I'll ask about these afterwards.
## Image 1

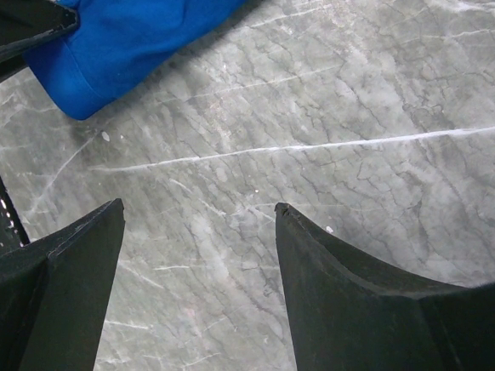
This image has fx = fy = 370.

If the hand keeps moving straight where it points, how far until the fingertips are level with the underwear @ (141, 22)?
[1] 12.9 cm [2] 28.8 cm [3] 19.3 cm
[1]
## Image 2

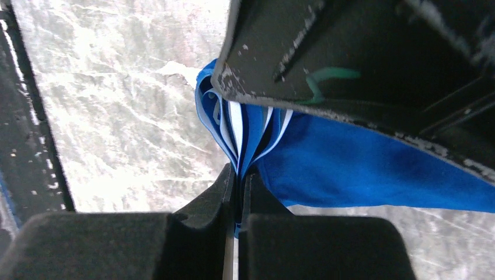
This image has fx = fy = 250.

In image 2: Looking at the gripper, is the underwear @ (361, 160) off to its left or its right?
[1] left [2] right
[2]
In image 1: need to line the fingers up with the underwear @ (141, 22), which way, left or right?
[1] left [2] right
[1]
